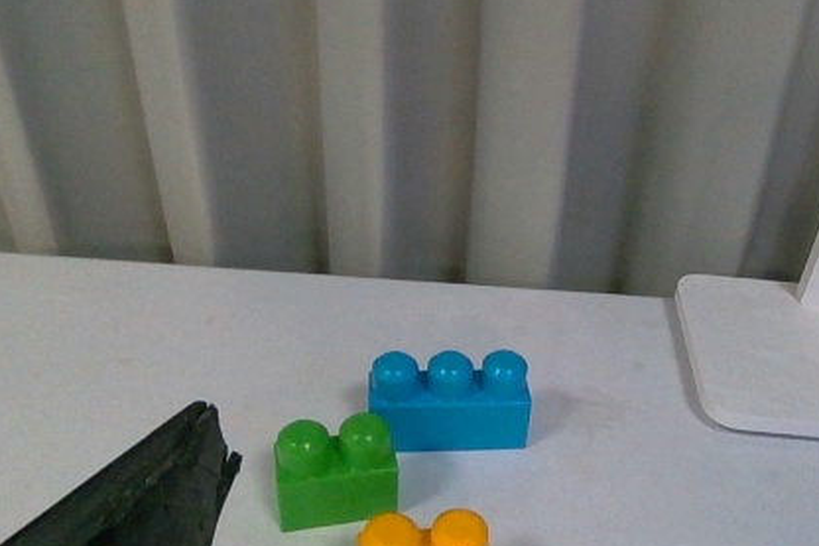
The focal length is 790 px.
Q1. Tell me the distance from the viewpoint to the green brick @ (335, 479).
A1. 41.5 cm

Q2. Tell me the distance from the viewpoint to the blue brick @ (449, 407).
A2. 46.8 cm

Q3. What length does the blue brick @ (449, 407) have?
A3. 9.6 cm

